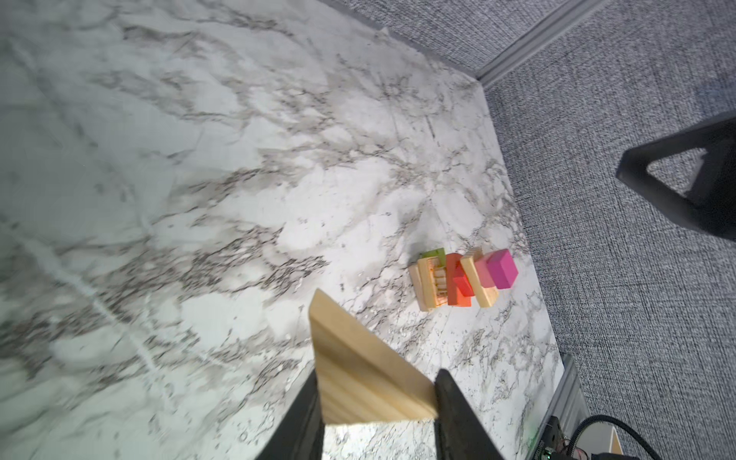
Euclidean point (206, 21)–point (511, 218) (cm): 61.4
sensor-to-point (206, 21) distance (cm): 24.0
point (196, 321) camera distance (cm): 18.9
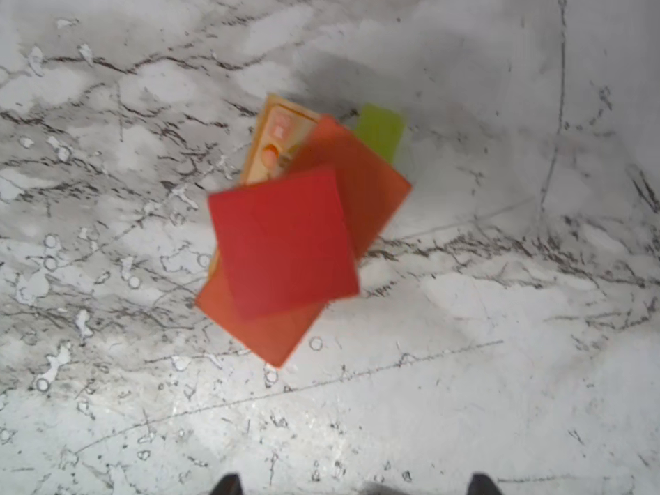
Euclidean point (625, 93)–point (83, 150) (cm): 20.6
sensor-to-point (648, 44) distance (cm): 16.5
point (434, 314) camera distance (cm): 18.5
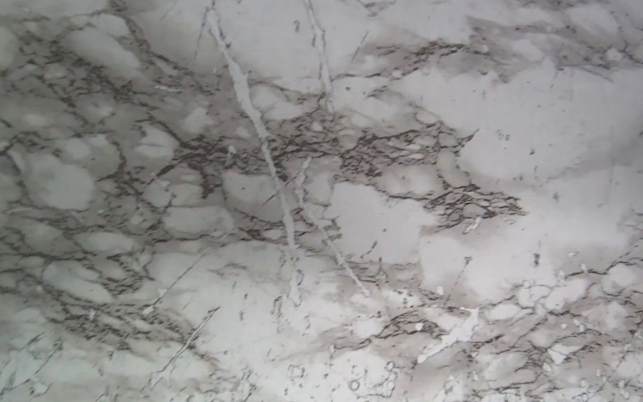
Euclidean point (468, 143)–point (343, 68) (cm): 8.8
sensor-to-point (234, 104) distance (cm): 21.7
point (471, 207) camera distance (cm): 23.2
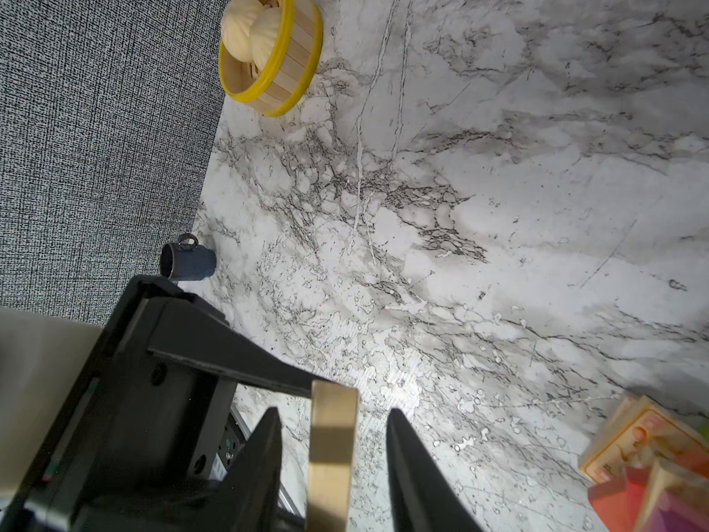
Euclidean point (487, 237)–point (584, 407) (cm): 13.5
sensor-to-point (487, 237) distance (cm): 27.1
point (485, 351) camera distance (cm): 27.1
